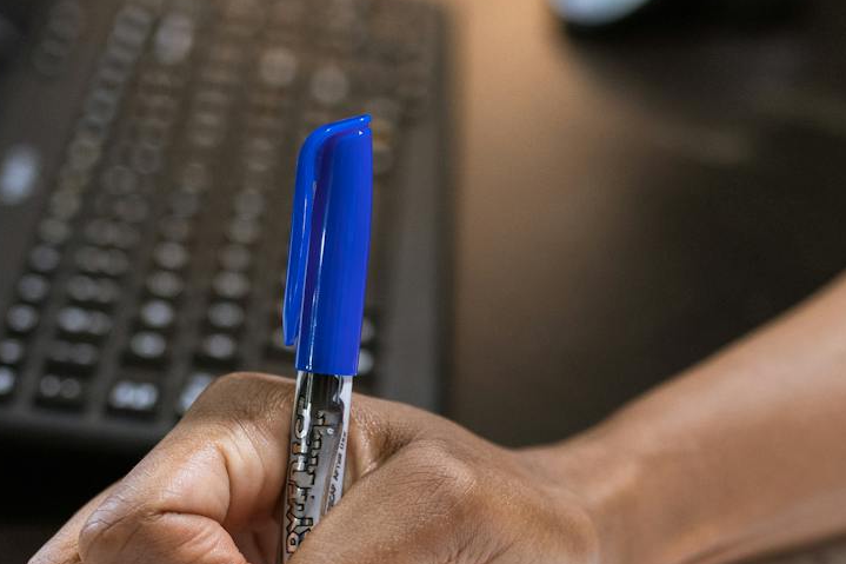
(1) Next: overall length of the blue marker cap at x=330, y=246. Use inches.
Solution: Maybe 1.9 in.
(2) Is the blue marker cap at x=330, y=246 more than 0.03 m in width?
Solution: No.
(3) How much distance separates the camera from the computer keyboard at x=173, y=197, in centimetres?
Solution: 65.2 cm or so.
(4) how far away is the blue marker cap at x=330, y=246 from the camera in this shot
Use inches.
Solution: Close to 17.1 in.
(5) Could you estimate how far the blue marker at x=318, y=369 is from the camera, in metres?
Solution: 0.446 m.
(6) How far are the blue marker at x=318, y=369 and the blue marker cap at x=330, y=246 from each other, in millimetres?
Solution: 25 mm
